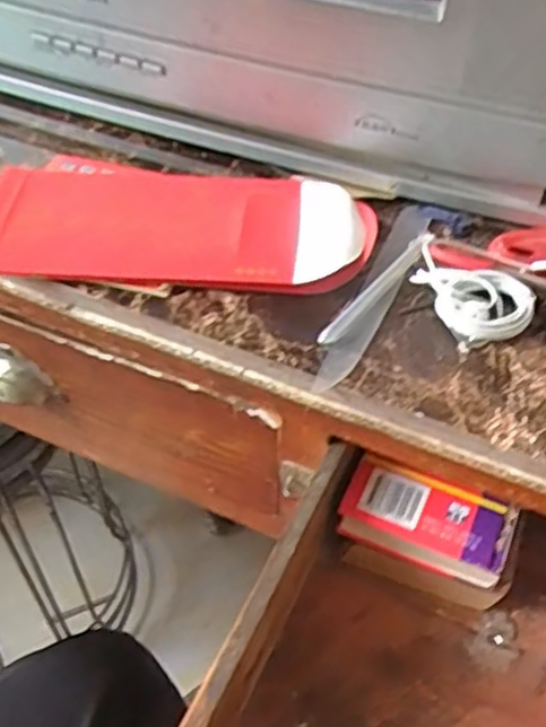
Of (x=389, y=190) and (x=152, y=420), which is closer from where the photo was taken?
(x=389, y=190)

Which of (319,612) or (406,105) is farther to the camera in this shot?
(319,612)

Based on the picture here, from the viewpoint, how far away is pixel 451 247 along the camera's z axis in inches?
16.07

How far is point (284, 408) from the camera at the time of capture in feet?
1.460

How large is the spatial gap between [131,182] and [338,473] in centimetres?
21.0

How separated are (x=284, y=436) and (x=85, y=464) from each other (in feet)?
2.550

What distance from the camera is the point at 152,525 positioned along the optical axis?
1222 mm

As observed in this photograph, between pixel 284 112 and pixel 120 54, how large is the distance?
0.103 metres

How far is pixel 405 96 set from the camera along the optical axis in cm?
41.2

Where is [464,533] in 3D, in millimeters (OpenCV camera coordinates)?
(116, 103, 444)

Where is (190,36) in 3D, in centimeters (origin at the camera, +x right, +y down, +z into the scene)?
(-4.4, -17.8, 43.7)

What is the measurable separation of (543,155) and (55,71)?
302 mm

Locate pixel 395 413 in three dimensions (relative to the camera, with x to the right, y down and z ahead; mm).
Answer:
(57, 24, 348)

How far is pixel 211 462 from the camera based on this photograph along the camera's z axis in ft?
1.723

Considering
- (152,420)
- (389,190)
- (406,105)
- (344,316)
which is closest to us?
(344,316)

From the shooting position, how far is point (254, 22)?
1.378 feet

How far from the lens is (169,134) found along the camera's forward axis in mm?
497

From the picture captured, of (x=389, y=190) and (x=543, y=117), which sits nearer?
(x=543, y=117)

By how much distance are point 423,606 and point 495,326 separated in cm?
20.4

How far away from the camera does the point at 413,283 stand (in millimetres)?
396

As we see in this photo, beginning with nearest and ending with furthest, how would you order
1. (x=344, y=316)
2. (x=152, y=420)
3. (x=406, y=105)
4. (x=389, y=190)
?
(x=344, y=316)
(x=406, y=105)
(x=389, y=190)
(x=152, y=420)

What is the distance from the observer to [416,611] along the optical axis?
473 millimetres

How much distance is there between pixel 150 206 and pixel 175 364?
3.66 inches
